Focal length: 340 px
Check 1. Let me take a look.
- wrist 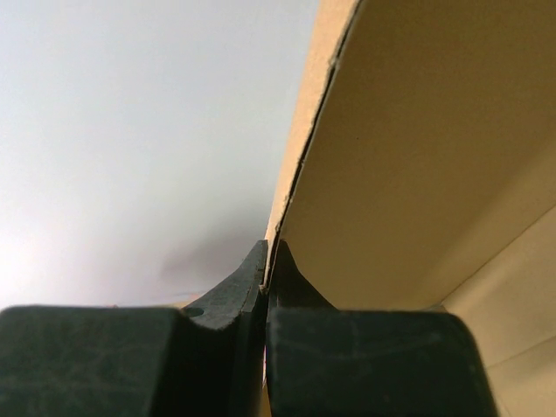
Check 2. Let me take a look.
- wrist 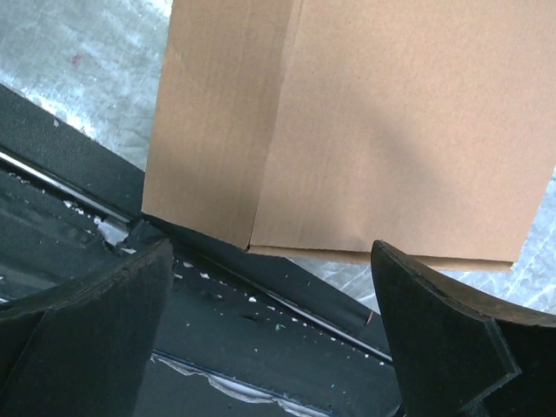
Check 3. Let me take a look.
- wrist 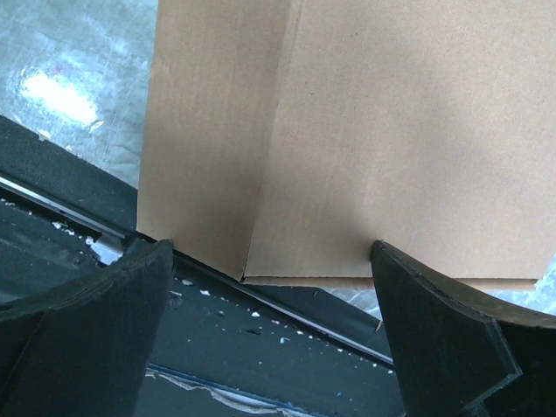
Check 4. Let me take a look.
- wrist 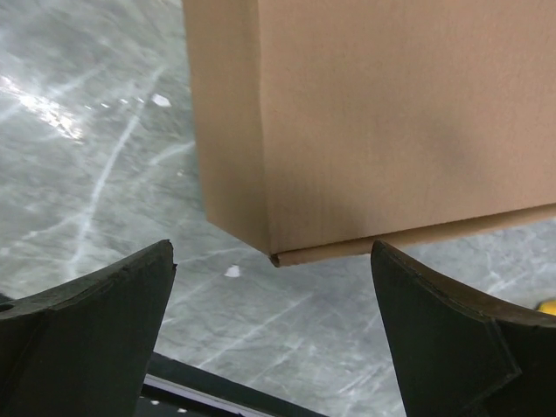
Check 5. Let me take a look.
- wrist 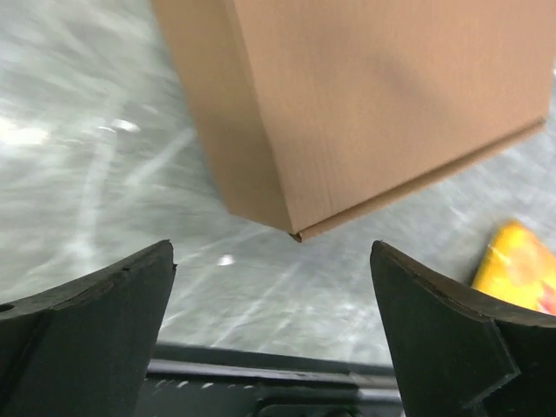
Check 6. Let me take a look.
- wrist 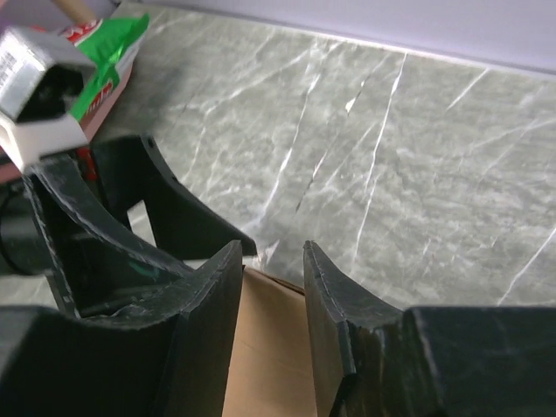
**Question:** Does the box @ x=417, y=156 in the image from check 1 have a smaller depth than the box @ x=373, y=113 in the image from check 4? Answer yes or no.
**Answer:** no

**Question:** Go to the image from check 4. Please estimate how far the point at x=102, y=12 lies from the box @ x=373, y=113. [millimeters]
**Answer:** 129 mm

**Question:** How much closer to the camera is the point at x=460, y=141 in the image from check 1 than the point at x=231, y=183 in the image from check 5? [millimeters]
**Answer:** 38 mm

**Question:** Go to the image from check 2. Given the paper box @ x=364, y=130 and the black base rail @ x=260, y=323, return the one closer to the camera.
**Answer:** the paper box

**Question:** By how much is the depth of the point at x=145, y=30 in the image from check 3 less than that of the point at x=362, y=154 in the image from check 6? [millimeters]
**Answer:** 227 mm

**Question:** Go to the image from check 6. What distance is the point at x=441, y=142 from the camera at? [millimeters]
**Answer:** 357 mm

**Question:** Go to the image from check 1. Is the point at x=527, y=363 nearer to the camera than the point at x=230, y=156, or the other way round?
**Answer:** the point at x=527, y=363

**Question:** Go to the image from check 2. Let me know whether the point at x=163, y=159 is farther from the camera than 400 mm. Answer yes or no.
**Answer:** no

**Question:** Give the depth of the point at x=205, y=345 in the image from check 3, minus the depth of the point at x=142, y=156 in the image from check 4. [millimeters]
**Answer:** 43 mm

